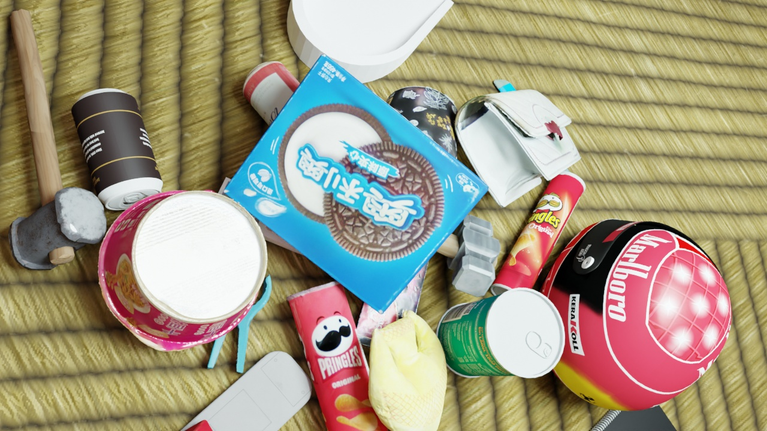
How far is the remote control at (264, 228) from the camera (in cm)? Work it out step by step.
Opposite edges: (225, 178), (297, 253)
True size parallel to the image plane ≈ 13.2 cm
Size in pixels = √((297 − 225)² + (253 − 178)²) = 104 px
Focal length ≈ 550 px
Depth = focal length × true size / size in pixels = 550 × 13.2 / 104 = 69.8 cm
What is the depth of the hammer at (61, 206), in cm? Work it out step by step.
Opposite edges: (28, 11), (25, 268)
True size parallel to the image plane ≈ 29.1 cm
Size in pixels = √((28 − 25)² + (268 − 11)²) = 257 px
Depth = focal length × true size / size in pixels = 550 × 29.1 / 257 = 62.3 cm
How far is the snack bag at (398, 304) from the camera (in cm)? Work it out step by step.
Opposite edges: (426, 263), (362, 344)
True size parallel to the image plane ≈ 13.6 cm
Size in pixels = √((426 − 362)² + (344 − 263)²) = 103 px
Depth = focal length × true size / size in pixels = 550 × 13.6 / 103 = 72.6 cm
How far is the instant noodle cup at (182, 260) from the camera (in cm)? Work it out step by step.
Opposite edges: (98, 268), (267, 268)
True size parallel to the image plane ≈ 18.0 cm
Size in pixels = 267 − 98 = 169 px
Depth = focal length × true size / size in pixels = 550 × 18.0 / 169 = 58.6 cm
